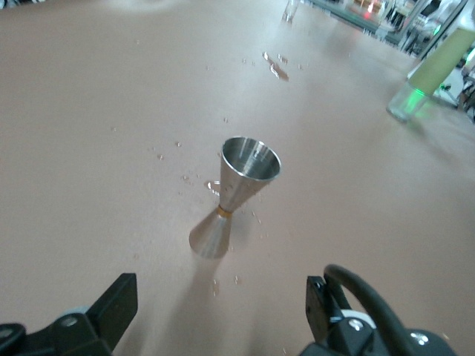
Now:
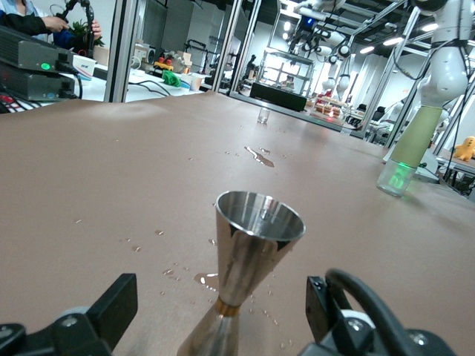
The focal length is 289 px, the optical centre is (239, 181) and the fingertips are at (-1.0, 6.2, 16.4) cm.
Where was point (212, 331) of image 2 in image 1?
[213, 225]
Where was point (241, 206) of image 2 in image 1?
[240, 147]
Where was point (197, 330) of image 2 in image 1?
[203, 222]
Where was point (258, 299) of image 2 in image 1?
[250, 204]
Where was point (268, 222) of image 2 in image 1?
[258, 160]
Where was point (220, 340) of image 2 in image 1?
[218, 230]
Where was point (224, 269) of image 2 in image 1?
[223, 190]
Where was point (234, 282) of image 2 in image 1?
[229, 198]
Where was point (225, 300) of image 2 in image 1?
[223, 207]
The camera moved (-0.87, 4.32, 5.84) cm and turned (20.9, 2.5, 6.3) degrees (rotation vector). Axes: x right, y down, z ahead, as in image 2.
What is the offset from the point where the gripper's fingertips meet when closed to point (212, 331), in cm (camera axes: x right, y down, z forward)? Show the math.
In image 1: (213, 225)
Lens distortion: small, but the point shifts too little to triangulate reliably
Depth by eye ≈ 16.7 cm
Right of the camera = (x - centre x) × depth / focal length = (212 - 239) × 16.7 / 289 = -1.6 cm
Down from the camera = (y - centre y) × depth / focal length = (331 - 181) × 16.7 / 289 = 8.7 cm
Offset = (right, down, depth) - fingertips = (-1.6, 8.7, 16.7) - (-1.0, 6.2, 16.4) = (-0.6, 2.5, 0.3) cm
Is that point where the fingertips would close? no
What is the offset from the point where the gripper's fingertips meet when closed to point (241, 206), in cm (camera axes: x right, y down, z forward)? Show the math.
In image 1: (240, 147)
Lens distortion: small
Without the rotation = (240, 147) rotated by (-20.9, -2.5, -6.3) degrees = (229, 255)
Shift in y = 255 - 206 = 49 px
Pixels from centre = 255 - 181 = 74 px
Depth = (focal length × move down - pixels from centre × move ahead) / shift = (289 × 4.32 - 74 × 5.84) / 49 = (1248.48 - 432.16) / 49 = 816.32 / 49 = 16.7 cm
Right of the camera = (x - centre x) × depth / focal length = (241 - 239) × 16.7 / 289 = 0.1 cm
Down from the camera = (y - centre y) × depth / focal length = (206 - 181) × 16.7 / 289 = 1.4 cm
Offset = (right, down, depth) - fingertips = (0.1, 1.4, 16.7) - (-1.0, 6.2, 16.4) = (1.1, -4.8, 0.3) cm
Is that point where the fingertips would close? no
